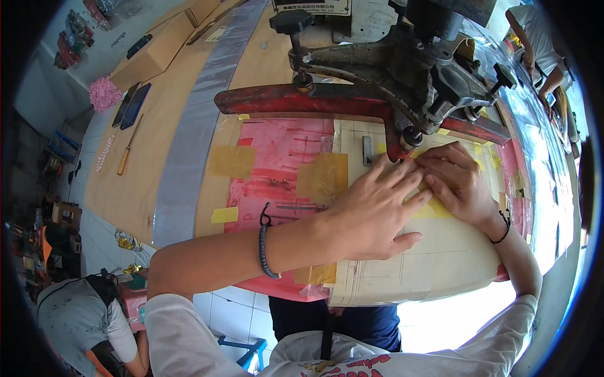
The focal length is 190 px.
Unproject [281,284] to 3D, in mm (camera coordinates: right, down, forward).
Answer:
(-21, 124, 220)

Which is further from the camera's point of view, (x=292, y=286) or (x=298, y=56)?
(x=292, y=286)

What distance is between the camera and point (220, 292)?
1025mm

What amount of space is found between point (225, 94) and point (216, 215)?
0.171 metres

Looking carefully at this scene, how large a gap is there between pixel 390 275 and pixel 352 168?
15.1 centimetres

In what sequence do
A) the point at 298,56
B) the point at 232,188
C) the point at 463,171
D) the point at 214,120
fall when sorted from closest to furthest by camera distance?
the point at 298,56 → the point at 463,171 → the point at 232,188 → the point at 214,120

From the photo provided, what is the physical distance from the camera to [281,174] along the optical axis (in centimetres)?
26.2

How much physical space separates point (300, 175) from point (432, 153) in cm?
19.2

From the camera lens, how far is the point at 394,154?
0.202 metres

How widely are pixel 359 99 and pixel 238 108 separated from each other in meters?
0.159

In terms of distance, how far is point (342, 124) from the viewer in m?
0.273

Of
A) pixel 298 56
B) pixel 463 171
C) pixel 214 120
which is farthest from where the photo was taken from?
pixel 214 120

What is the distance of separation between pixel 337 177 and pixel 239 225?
14.5 cm

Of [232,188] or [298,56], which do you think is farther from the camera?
[232,188]

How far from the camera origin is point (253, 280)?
0.745 ft

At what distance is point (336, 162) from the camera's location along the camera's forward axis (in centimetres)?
25.5

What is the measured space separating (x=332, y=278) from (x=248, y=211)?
13.9cm

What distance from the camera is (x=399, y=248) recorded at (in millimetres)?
194

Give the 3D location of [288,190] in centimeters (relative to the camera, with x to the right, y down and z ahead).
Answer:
(-1.2, 0.6, 25.6)

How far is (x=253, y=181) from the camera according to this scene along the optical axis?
261 millimetres

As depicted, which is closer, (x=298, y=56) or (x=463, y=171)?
(x=298, y=56)

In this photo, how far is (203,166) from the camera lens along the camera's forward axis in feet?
0.909

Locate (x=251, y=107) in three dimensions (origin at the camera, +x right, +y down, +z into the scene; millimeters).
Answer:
(-62, -106, 241)
